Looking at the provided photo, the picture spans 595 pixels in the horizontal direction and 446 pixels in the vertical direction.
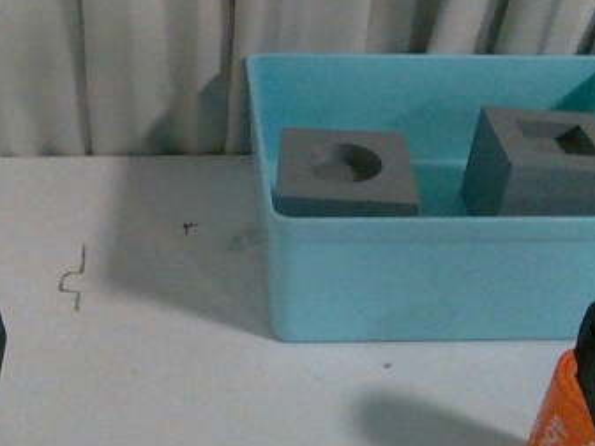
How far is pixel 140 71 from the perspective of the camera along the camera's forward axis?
1.863ft

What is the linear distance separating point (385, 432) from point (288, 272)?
103mm

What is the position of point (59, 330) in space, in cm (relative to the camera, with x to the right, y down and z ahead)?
(-15.5, 7.0, 44.9)

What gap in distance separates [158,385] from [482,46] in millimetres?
402

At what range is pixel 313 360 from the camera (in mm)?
450

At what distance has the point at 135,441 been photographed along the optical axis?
38.9cm

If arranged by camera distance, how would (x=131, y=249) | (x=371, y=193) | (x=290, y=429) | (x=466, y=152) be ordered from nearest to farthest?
(x=290, y=429) → (x=371, y=193) → (x=131, y=249) → (x=466, y=152)

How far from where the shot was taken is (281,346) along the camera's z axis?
1.499ft

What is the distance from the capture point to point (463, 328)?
463 millimetres

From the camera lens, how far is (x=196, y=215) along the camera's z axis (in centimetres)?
56.0

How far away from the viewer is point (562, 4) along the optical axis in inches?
23.16

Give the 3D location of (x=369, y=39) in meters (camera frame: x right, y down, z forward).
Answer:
(0.060, -0.155, 0.596)

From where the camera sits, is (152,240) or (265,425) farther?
(152,240)

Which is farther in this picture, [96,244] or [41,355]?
[96,244]

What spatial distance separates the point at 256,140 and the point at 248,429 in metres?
0.182

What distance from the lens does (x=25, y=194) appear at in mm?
564

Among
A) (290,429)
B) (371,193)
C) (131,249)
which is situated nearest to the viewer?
(290,429)

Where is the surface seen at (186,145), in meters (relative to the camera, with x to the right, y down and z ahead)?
(-0.101, -0.070, 0.629)

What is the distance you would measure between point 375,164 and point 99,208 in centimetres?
22.5

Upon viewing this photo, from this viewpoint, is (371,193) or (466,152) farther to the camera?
(466,152)

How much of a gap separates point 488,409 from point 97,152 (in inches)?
15.19

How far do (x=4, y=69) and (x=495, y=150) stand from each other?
1.289 feet

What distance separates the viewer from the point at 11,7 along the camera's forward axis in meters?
0.522
